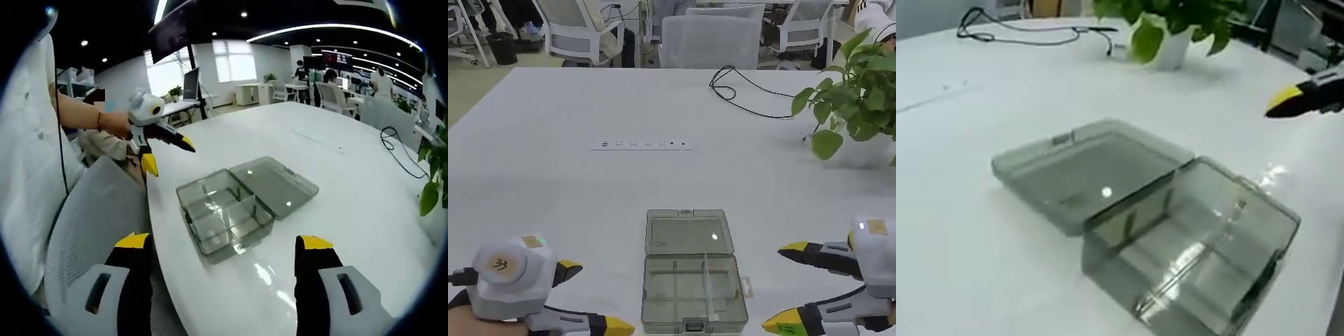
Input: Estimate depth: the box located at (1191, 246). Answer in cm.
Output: 26.2 cm.
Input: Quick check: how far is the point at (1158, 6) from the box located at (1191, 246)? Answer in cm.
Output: 55.0 cm.
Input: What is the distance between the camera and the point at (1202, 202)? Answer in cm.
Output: 31.1 cm.
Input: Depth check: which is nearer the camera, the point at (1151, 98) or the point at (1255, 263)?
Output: The point at (1255, 263).
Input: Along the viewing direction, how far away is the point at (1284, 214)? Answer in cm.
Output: 25.4 cm.
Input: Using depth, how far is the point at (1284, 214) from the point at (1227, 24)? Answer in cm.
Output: 53.5 cm.
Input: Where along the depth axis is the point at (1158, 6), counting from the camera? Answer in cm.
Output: 61.5 cm.
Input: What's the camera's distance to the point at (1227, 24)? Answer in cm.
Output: 63.0 cm.
